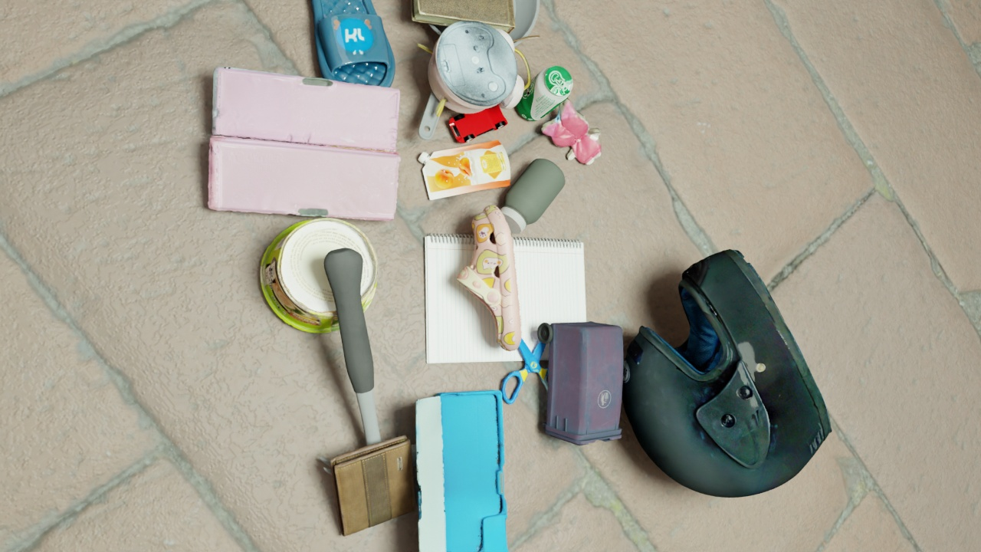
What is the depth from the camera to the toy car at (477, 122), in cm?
101.2
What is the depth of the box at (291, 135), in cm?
88.1
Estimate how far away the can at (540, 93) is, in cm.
101.3
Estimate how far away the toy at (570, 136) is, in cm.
106.0
